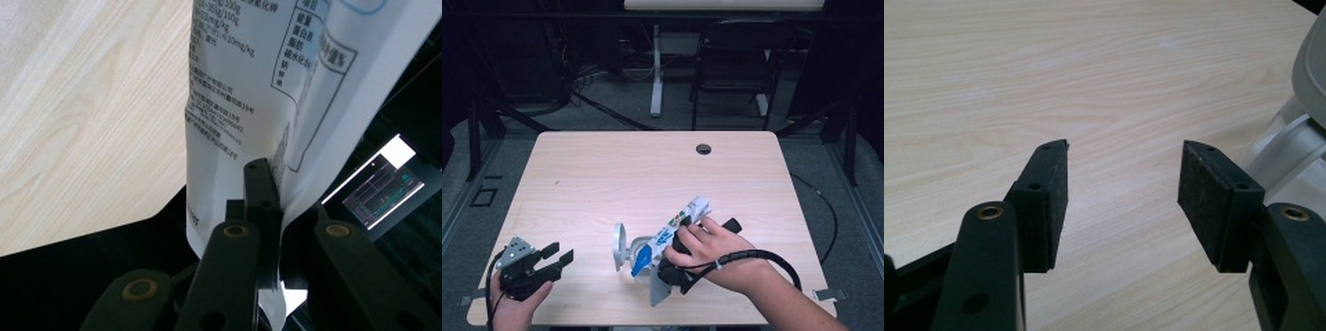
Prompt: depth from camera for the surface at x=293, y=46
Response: 8.4 cm from the camera.

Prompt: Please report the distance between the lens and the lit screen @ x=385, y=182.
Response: Around 121.0 cm.

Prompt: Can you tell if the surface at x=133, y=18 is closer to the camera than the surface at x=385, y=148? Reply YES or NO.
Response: YES

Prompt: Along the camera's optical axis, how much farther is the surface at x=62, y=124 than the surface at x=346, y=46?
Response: Looks like 22.3 cm.

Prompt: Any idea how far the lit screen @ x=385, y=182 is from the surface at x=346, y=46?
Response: Estimated: 133.7 cm.

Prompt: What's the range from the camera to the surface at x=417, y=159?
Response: Its depth is about 114.4 cm.

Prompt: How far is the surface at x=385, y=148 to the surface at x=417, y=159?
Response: Roughly 13.1 cm.

